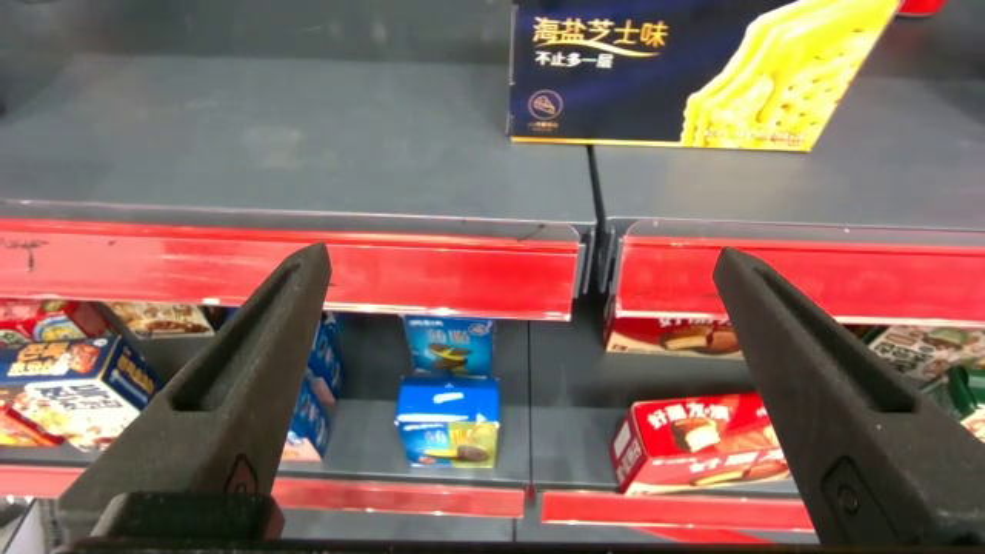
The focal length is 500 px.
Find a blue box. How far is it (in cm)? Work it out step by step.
Position in the image: (447, 407)
Opposite edges: (396, 421), (499, 423)
Size in the image = √((499 - 396)² + (423 - 421)²) = 103 px
Actual size ≈ 9.7 cm
Depth = focal length × actual size / size in the image = 500 × 9.7 / 103 = 47.1 cm
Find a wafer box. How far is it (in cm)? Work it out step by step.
Position in the image: (705, 74)
Opposite edges: (511, 75), (854, 75)
Size in the image = 854 - 511 = 343 px
Actual size ≈ 15.9 cm
Depth = focal length × actual size / size in the image = 500 × 15.9 / 343 = 23.2 cm
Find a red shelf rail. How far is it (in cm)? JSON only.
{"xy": [86, 260], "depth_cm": 23.9}
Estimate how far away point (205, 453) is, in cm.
6.8
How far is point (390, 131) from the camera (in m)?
0.275
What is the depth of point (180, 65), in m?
0.317
